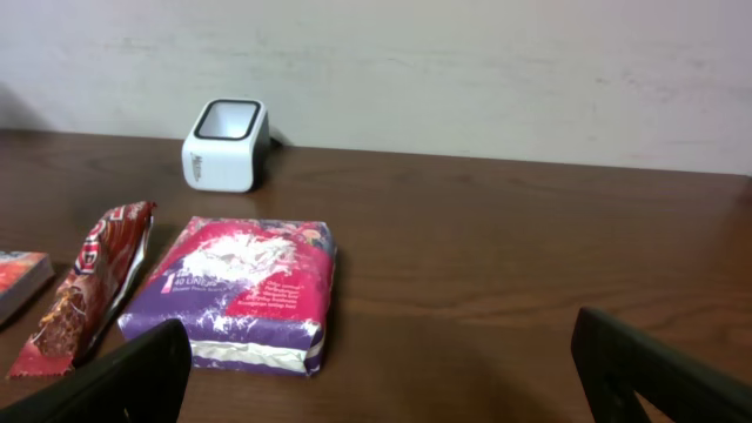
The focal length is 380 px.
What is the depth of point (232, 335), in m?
0.239
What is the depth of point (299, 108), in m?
0.564
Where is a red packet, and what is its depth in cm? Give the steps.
Location: (89, 294)
Endpoints: (42, 375), (142, 202)
Apparent size = sqrt((142 - 42)^2 + (375 - 202)^2) = 200 px
Physical size ≈ 14.2 cm
Depth = focal length * physical size / apparent size = 380 * 14.2 / 200 = 27.0 cm
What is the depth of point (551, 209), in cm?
47.0
